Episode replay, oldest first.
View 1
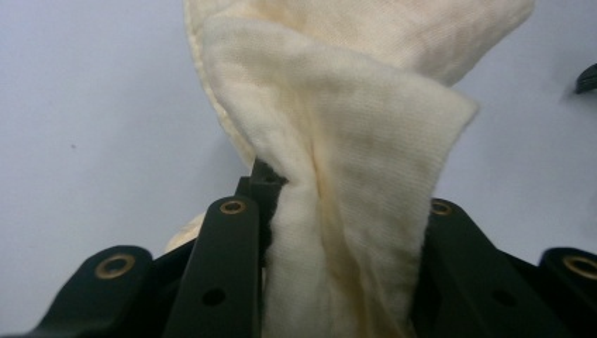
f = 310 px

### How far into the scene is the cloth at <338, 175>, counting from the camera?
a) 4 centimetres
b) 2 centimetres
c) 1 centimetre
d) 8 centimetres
d

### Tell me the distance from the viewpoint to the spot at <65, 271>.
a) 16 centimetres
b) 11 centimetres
a

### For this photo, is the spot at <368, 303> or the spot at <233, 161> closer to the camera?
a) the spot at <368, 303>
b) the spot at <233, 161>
a

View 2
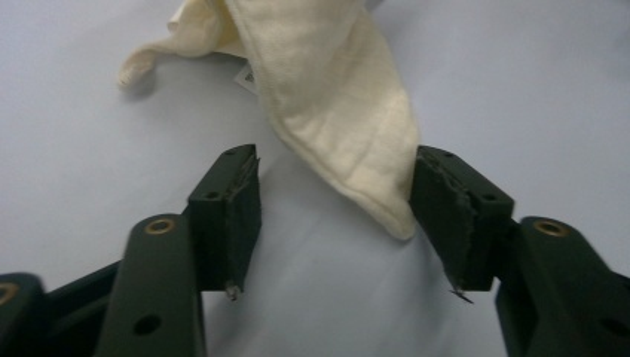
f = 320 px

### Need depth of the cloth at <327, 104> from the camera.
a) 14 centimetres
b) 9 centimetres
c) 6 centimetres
b

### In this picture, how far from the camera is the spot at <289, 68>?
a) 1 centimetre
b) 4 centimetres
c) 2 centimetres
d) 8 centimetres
d

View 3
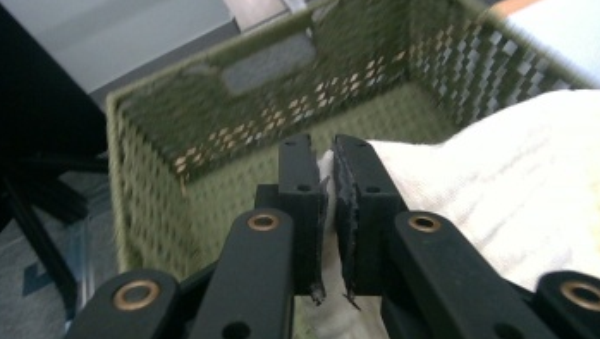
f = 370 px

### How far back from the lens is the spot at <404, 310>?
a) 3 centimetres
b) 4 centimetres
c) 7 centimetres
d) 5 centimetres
c

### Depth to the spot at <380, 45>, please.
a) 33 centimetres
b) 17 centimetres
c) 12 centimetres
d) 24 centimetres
a

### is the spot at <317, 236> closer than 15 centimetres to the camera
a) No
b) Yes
b

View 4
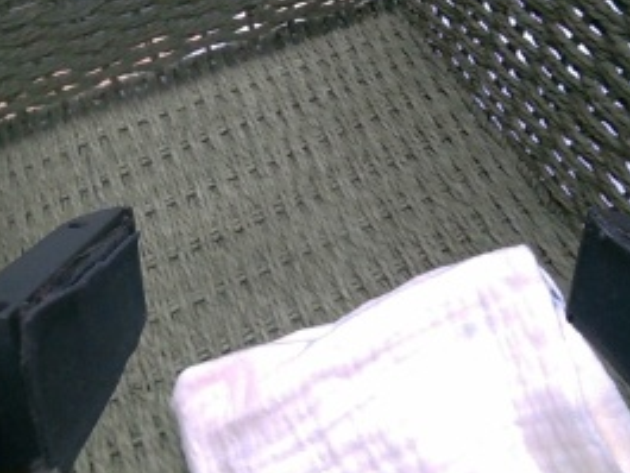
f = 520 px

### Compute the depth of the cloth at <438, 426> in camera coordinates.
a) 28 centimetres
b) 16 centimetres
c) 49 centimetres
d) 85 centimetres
b

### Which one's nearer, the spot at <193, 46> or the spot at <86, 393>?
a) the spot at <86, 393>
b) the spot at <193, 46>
a

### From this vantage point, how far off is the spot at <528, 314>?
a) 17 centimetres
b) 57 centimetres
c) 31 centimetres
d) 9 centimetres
a

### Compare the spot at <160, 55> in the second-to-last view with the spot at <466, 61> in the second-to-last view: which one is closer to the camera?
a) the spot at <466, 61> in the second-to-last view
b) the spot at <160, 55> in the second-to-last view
a

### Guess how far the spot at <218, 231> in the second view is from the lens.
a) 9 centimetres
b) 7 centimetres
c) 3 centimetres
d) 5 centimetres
b

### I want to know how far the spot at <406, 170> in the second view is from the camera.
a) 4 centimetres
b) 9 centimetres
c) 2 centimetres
b

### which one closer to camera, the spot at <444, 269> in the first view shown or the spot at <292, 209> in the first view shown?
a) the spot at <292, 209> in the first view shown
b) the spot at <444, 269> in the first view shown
b

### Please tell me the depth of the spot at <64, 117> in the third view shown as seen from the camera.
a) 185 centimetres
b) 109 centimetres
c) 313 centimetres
b

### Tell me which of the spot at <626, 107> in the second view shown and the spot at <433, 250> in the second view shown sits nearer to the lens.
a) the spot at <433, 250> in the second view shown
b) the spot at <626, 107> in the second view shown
a

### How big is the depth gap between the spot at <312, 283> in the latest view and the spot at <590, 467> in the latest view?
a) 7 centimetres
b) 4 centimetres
a

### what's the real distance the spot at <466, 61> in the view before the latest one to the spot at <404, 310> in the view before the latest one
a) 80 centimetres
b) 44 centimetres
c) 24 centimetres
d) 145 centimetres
c

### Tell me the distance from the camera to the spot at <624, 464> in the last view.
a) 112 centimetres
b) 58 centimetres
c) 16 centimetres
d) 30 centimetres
c

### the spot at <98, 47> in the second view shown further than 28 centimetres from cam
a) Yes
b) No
b

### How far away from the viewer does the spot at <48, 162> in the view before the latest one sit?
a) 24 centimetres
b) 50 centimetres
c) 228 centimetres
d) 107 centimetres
d

